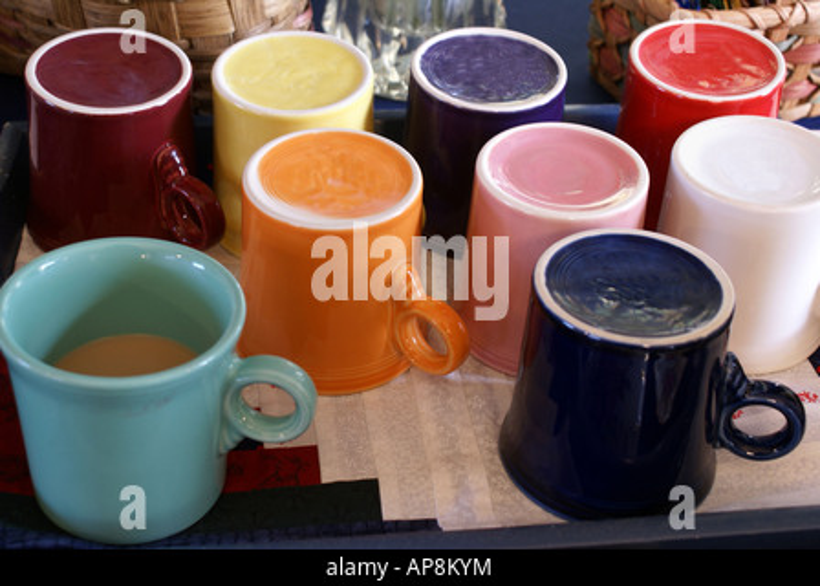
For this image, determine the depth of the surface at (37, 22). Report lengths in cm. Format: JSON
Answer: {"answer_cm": 85.8}
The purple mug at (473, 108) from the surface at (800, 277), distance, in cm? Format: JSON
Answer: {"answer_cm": 16.6}
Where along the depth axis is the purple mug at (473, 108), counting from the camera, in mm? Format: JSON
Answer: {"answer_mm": 759}
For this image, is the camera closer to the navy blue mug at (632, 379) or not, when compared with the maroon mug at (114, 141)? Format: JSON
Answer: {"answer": true}
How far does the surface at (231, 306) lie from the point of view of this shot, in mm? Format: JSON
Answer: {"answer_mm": 649}
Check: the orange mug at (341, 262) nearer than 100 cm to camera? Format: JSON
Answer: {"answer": true}
